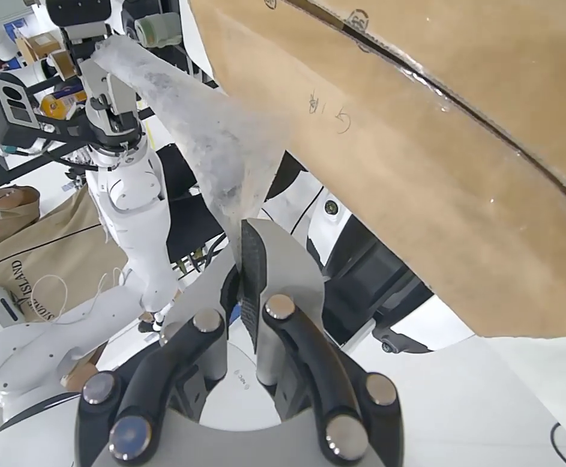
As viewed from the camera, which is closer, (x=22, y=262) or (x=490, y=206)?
(x=490, y=206)

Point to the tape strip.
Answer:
(224,158)

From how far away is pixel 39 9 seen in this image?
134.5 centimetres

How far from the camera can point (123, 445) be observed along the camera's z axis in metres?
0.06

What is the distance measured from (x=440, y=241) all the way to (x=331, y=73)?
115 millimetres

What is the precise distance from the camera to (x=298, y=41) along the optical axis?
16.0 cm

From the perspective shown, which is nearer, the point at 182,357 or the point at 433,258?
the point at 182,357

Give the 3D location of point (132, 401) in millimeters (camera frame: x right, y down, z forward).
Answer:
(-35, 40, 64)

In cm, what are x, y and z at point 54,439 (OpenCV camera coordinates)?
(-27.8, 25.4, 31.5)

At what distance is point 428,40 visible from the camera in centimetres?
11.0

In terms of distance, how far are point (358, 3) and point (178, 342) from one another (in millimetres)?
146

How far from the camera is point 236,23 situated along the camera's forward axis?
183mm

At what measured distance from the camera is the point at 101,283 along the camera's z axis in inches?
30.71

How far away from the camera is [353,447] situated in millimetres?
63

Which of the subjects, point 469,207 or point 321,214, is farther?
point 321,214

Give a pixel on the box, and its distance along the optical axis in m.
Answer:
[477,89], 0.107 m

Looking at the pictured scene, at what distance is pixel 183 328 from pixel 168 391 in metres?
0.02

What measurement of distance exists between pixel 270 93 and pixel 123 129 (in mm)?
199

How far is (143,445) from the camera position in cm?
5.8
